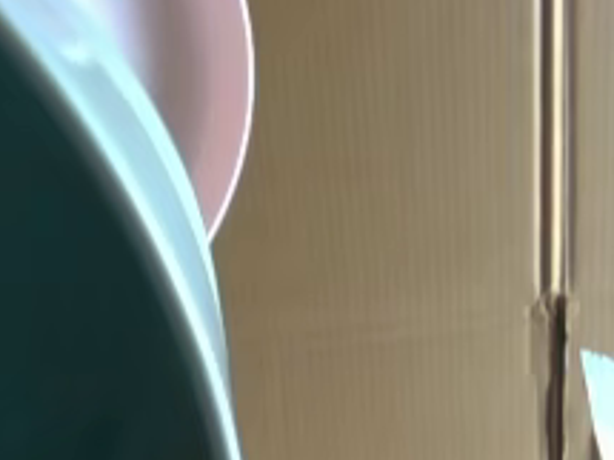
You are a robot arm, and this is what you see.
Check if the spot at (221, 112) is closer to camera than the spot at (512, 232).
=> Yes
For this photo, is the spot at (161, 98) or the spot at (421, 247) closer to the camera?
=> The spot at (161, 98)
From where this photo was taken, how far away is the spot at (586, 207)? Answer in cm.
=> ~72.5cm
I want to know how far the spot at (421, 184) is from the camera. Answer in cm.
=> ~70.1cm
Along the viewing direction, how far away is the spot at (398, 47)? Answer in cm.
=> ~67.5cm
